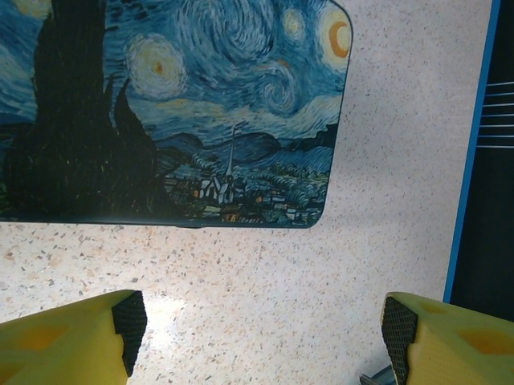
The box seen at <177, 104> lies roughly 3.2 in from the fingertips.
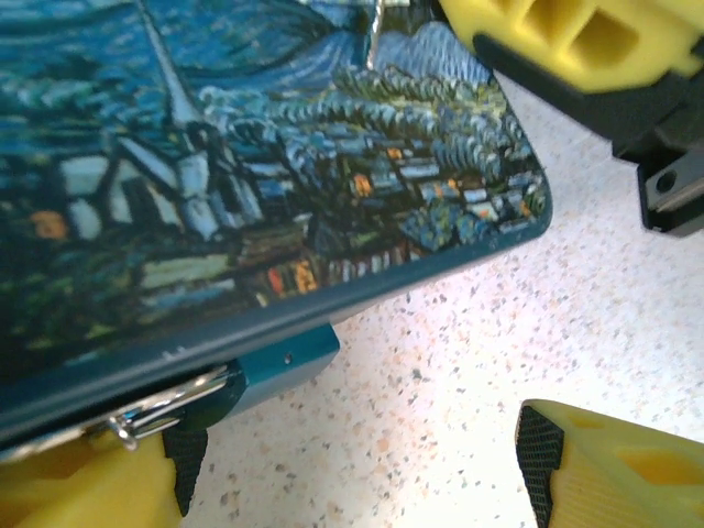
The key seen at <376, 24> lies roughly 3.1 in from the fingertips.
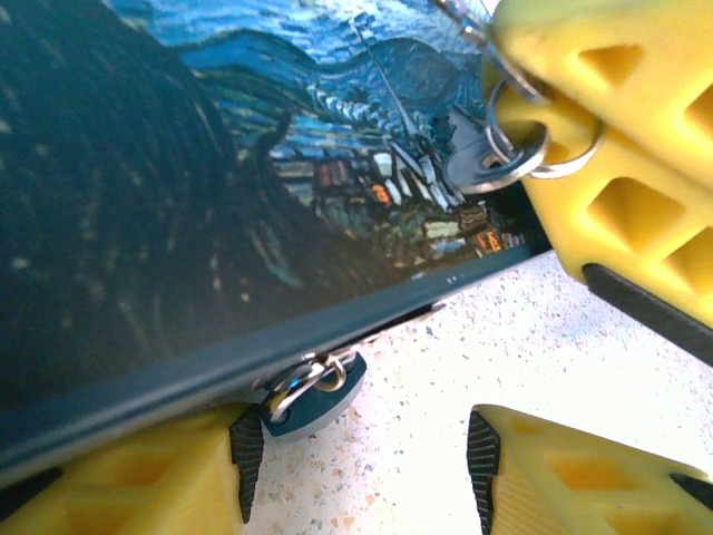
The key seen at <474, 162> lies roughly 2.3 in from the fingertips.
